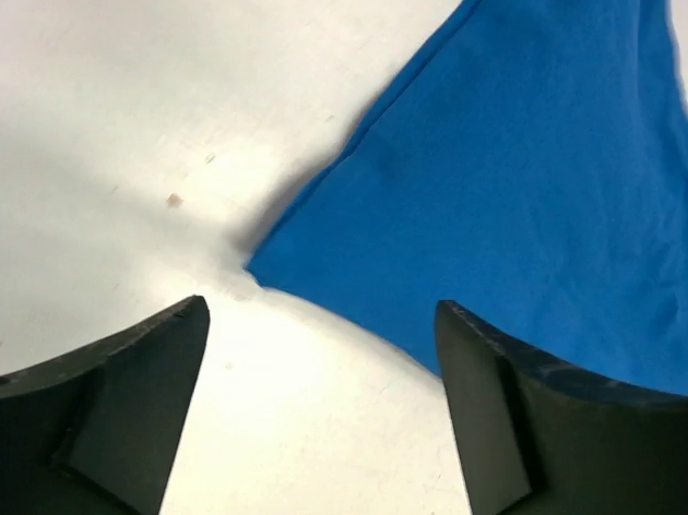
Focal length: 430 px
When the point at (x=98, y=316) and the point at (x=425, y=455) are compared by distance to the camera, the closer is the point at (x=98, y=316).
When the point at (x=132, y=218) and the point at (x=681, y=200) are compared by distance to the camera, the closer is the point at (x=132, y=218).
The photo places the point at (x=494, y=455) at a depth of 9 centimetres.
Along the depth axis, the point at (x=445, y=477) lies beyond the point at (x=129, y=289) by 15 centimetres.
